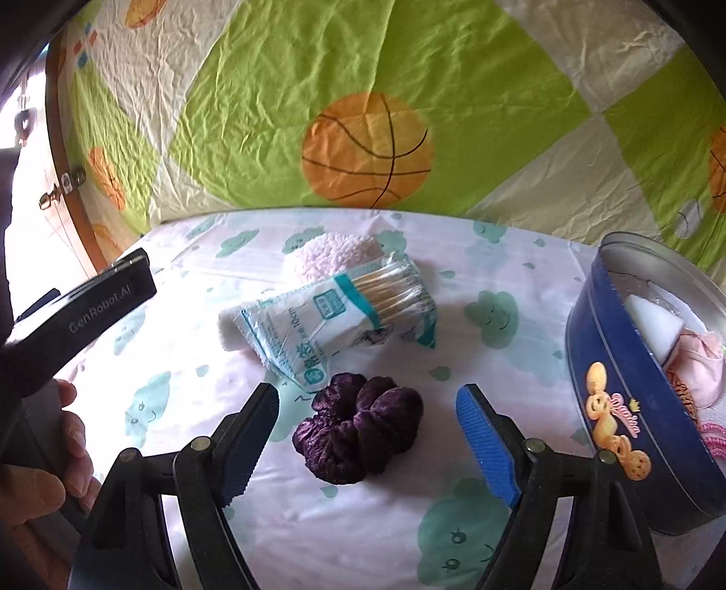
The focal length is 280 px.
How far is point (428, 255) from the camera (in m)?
0.264
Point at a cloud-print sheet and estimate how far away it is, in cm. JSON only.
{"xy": [454, 536], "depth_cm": 9.4}
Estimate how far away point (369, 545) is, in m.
0.095
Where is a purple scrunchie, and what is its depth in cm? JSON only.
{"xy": [359, 427], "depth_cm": 11.5}
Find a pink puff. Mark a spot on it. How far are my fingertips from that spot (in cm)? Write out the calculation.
Where the fingertips would meet: pixel (368, 389), depth ~ 12.9 cm
Pink puff: pixel (327, 254), depth ~ 20.5 cm
Ahead = object depth - fingertip depth = 20.5 - 12.9 = 7.6 cm
Right of the fingertips ~ -3.0 cm
Down from the fingertips ~ -8.0 cm
Total distance = sqrt(ahead**2 + right**2 + down**2) = sqrt(7.6**2 + (-3.0)**2 + (-8.0)**2) = 11.4 cm
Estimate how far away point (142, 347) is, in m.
0.194
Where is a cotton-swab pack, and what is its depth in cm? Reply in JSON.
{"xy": [336, 309], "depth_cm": 15.2}
